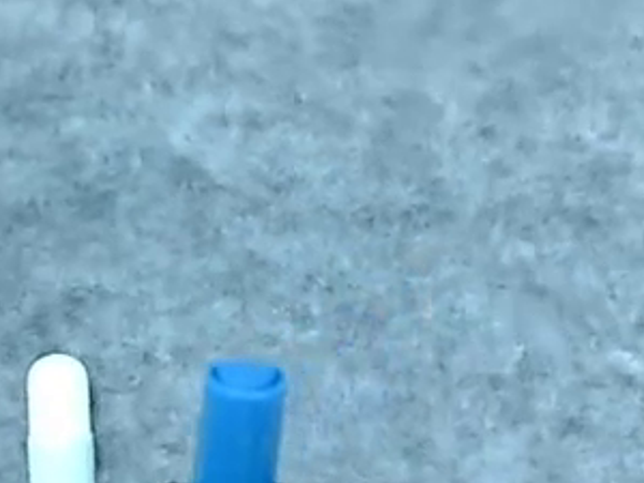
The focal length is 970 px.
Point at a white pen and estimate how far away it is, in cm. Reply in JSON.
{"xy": [61, 441], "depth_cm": 18.0}
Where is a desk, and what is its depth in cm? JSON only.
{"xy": [604, 140], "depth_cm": 16.7}
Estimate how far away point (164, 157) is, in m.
0.178
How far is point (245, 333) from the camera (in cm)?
18.1
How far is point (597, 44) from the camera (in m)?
0.165
